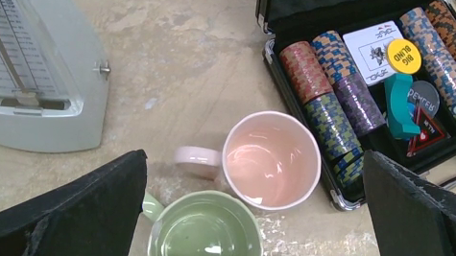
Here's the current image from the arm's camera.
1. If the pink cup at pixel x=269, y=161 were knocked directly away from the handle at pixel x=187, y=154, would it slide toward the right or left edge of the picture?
right
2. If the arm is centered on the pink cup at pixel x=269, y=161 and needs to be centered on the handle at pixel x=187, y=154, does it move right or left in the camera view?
left
